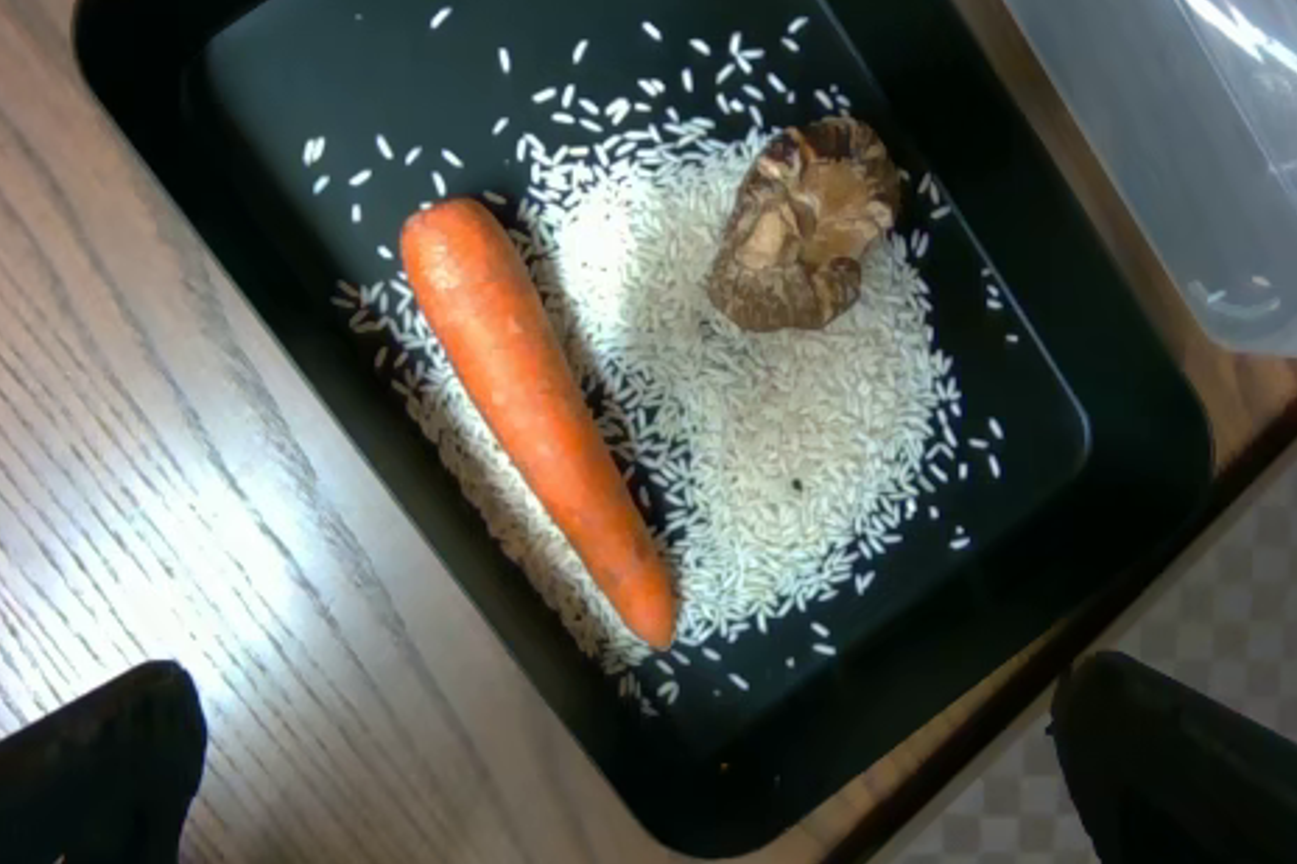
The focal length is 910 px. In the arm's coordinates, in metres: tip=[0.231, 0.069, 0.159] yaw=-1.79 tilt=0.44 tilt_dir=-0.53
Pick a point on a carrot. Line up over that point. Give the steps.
Carrot: pixel (468, 272)
Spot straight below the gripper: (550, 488)
Error right in the picture ~ -0.022 m
Error up in the picture ~ 0.056 m
Picture right, in the arm's axes = (cos(yaw), sin(yaw)) = (cos(-1.79), sin(-1.79)) = (-0.217, -0.976)
Picture up, in the arm's axes = (-sin(yaw), cos(yaw)) = (0.976, -0.217)
Move = error right * picture right + error up * picture up = -0.022 * (-0.217, -0.976) + 0.056 * (0.976, -0.217) = (0.059, 0.009) m
New position = tip + move = (0.231, 0.069) + (0.059, 0.009) = (0.290, 0.078) m
Distance to move = sqrt(0.059**2 + 0.009**2) = 0.060 m
Lined up to begin with (within 0.02 m)? 0.060 >= 0.02, so no
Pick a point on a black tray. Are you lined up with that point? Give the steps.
Black tray: pixel (255, 46)
Spot straight below the gripper: (550, 488)
Error right in the picture ~ -0.080 m
Error up in the picture ~ 0.117 m
Picture right, in the arm's axes = (cos(yaw), sin(yaw)) = (cos(-1.79), sin(-1.79)) = (-0.217, -0.976)
Picture up, in the arm's axes = (-sin(yaw), cos(yaw)) = (0.976, -0.217)
Move = error right * picture right + error up * picture up = -0.080 * (-0.217, -0.976) + 0.117 * (0.976, -0.217) = (0.132, 0.053) m
New position = tip + move = (0.231, 0.069) + (0.132, 0.053) = (0.363, 0.122) m
Distance to move = sqrt(0.132**2 + 0.053**2) = 0.142 m
Lined up (within 0.02 m)? 0.142 >= 0.02, so no
